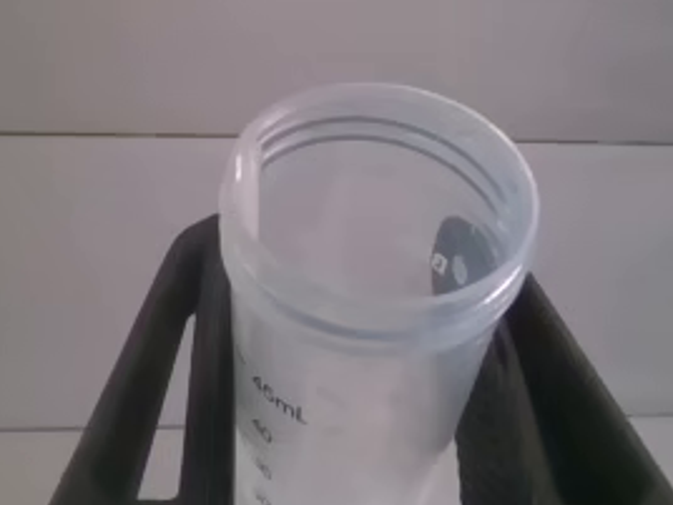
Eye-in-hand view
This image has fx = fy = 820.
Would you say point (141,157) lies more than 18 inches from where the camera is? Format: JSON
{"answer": true}
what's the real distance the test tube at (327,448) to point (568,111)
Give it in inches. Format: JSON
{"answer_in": 47.7}
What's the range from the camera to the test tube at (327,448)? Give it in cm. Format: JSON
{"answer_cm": 10.5}
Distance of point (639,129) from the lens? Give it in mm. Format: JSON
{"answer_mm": 1279}
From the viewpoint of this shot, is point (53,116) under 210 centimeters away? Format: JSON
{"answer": true}
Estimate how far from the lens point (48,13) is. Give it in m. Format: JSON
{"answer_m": 1.036}
